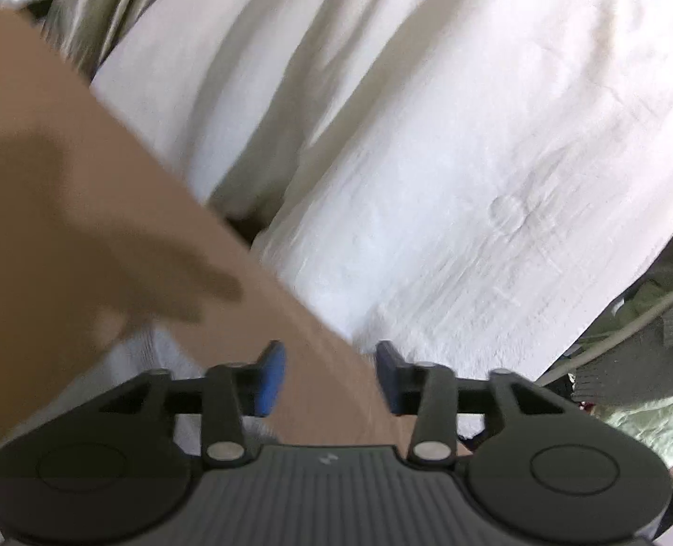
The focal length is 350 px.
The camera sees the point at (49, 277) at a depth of 16 centimetres.
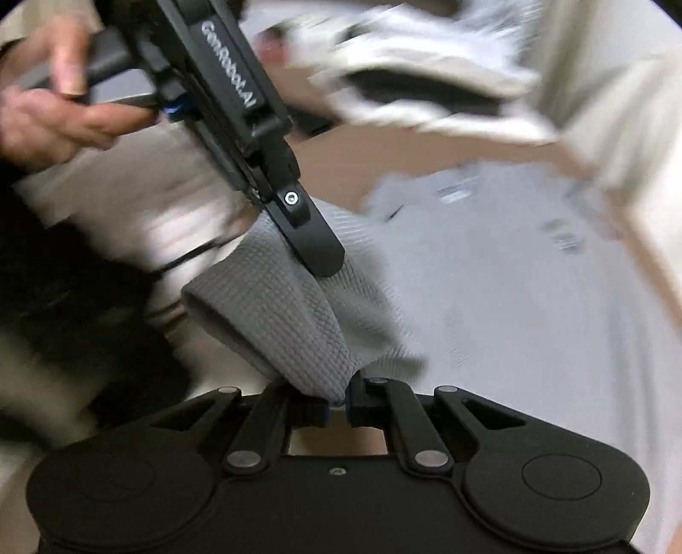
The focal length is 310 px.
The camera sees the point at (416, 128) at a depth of 53 centimetres.
